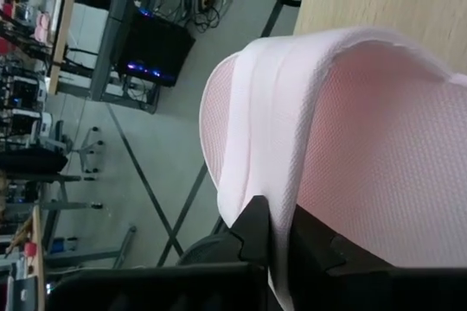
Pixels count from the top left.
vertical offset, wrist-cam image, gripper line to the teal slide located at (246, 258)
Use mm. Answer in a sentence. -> I don't see the teal slide anywhere in the frame.
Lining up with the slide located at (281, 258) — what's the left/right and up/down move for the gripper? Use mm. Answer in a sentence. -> The horizontal and vertical correction to target the slide located at (281, 258) is 0mm to the right and 4mm down.
